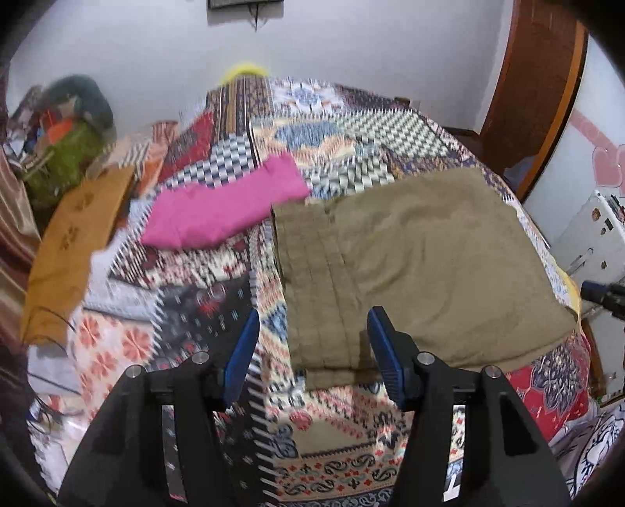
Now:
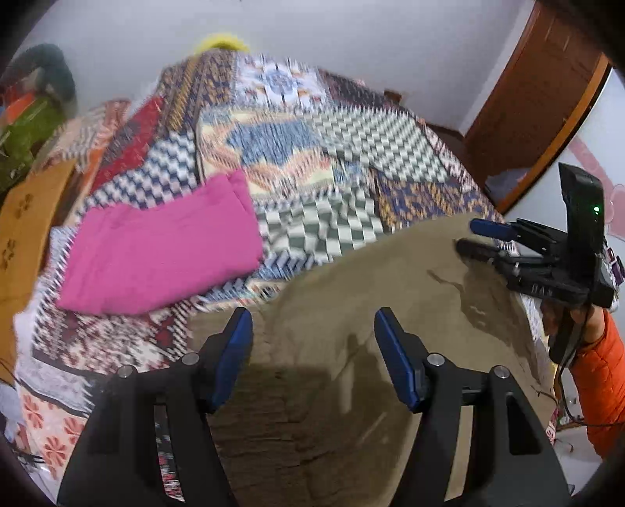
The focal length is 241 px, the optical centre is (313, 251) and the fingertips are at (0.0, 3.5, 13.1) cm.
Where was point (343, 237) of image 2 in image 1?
[366, 183]
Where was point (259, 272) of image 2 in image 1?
[311, 195]
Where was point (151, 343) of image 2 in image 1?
[227, 253]
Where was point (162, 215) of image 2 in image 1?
[227, 188]
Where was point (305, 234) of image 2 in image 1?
[339, 178]
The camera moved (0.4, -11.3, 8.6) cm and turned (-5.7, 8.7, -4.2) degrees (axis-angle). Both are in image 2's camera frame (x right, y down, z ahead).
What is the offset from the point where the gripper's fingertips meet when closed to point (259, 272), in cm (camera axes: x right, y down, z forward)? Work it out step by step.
In image 1: (311, 195)
Lens distortion: small
Without the rotation = (311, 195) rotated by (5.7, -8.7, 4.2) degrees = (279, 167)
Disparity in y = 167 - 272 = -105 px
Pixels from centre = 167 - 251 = -84 px
Depth = (focal length · move down - pixels from centre · move ahead) / disparity = (241 · (-11.3) - (-84) · 8.6) / (-105) = (-2723.3 - (-722.4)) / (-105) = -2000.9 / (-105) = 19.1 cm
Right of the camera = (x - centre x) · depth / focal length = (259 - 313) · 19.1 / 241 = -4.3 cm
Down from the camera = (y - centre y) · depth / focal length = (272 - 251) · 19.1 / 241 = 1.7 cm
Offset = (right, down, depth) - fingertips = (-4.3, 1.7, 19.1) - (0.0, 3.5, 13.1) = (-4.3, -1.8, 6.0) cm
Would closing now pinch that exact spot? no
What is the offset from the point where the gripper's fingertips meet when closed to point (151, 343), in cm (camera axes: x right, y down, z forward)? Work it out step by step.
In image 1: (227, 253)
Lens distortion: too large to triangulate
Depth ≈ 16.2 cm
Right of the camera ≈ -14.1 cm
Down from the camera ≈ 8.1 cm
Offset = (right, down, depth) - fingertips = (-14.1, 8.1, 16.2) - (0.0, 3.5, 13.1) = (-14.1, 4.6, 3.1) cm
Would closing now pinch that exact spot? no
